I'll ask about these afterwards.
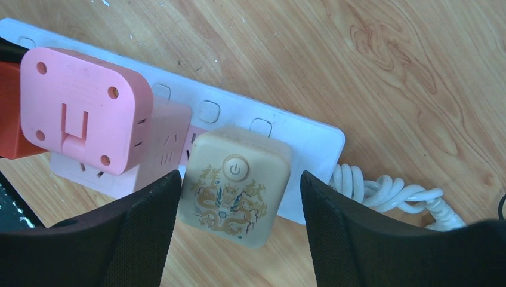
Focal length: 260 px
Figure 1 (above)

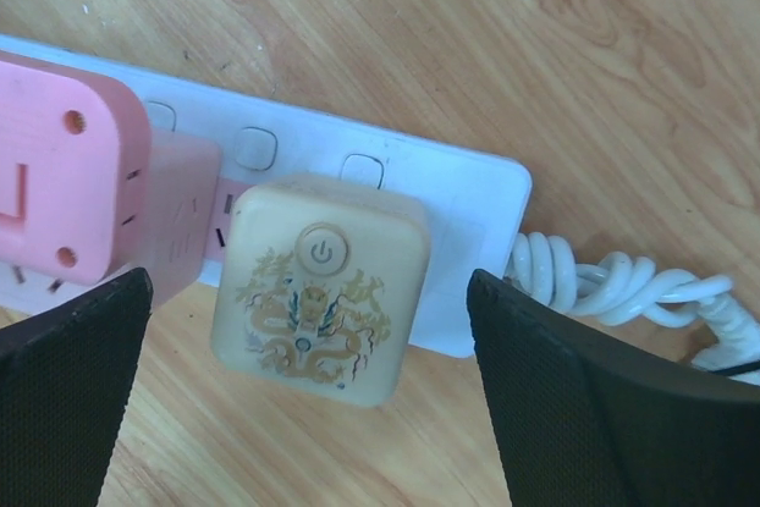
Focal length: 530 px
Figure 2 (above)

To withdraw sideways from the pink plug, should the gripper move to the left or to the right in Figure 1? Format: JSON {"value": "right"}
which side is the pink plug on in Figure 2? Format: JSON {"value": "left"}
